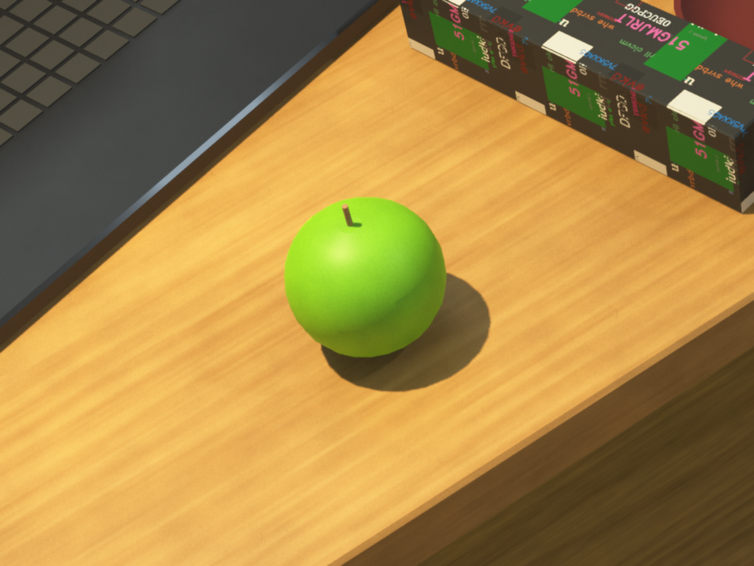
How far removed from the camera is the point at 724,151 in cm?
84.9

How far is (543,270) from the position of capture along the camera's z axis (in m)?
0.869

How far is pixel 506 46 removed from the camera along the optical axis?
3.018ft

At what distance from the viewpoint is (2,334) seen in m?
0.897

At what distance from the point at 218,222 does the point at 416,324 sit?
138mm

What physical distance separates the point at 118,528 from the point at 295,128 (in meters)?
0.226

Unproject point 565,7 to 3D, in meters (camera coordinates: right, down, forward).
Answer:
(0.081, -0.119, 0.914)

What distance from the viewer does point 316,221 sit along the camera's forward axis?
833mm

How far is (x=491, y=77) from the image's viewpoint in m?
0.946

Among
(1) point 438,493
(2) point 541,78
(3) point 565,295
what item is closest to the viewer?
(1) point 438,493

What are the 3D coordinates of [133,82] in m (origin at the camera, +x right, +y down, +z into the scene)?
(-0.114, -0.094, 0.987)

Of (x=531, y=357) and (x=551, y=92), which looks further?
(x=551, y=92)

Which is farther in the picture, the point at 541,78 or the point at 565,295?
the point at 541,78

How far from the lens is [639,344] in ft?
2.727

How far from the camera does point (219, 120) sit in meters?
0.956

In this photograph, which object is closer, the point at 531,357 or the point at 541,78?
the point at 531,357

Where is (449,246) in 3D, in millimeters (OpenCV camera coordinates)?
(31, -15, 889)

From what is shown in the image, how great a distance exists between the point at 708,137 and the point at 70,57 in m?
0.326

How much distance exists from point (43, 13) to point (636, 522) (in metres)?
0.864

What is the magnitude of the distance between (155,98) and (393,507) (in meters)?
0.268

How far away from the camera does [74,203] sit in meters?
0.937

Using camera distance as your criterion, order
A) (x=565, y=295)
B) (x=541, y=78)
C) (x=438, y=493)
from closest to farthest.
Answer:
(x=438, y=493), (x=565, y=295), (x=541, y=78)

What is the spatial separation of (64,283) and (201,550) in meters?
0.164
